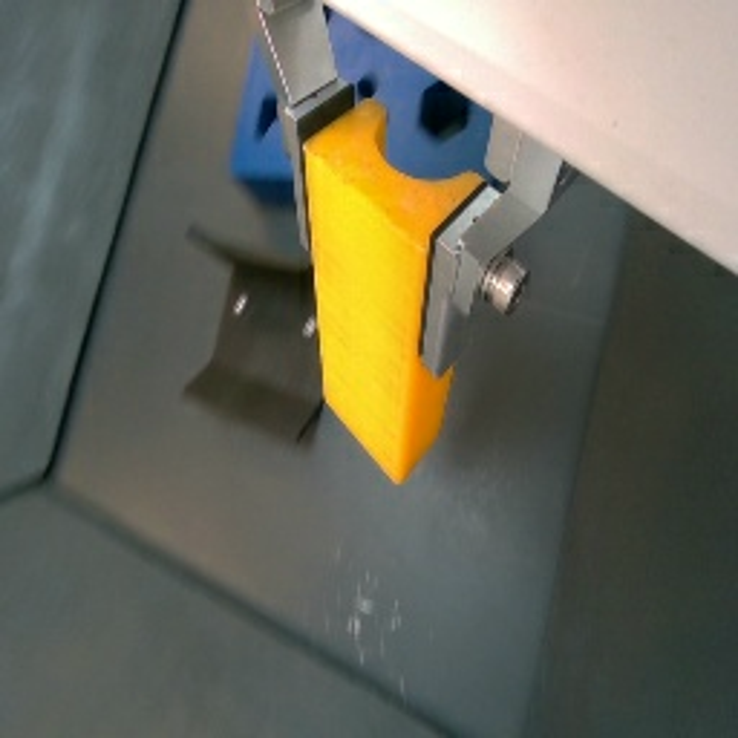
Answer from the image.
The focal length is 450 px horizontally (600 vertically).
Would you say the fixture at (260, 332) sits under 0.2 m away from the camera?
no
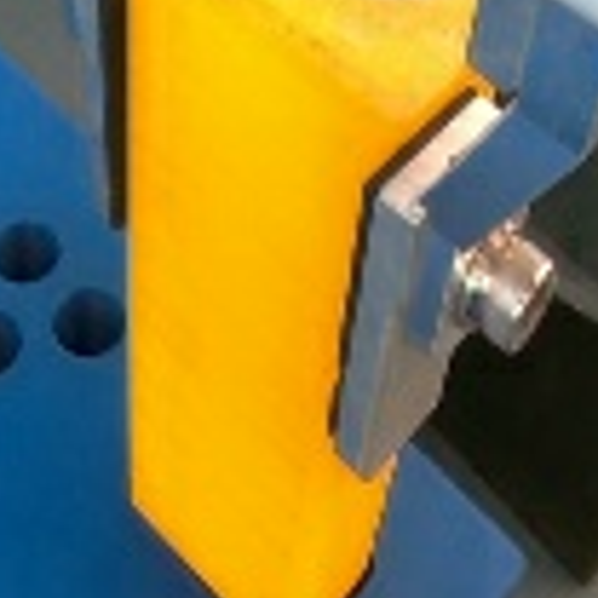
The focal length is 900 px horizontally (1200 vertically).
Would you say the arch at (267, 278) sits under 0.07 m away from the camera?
no
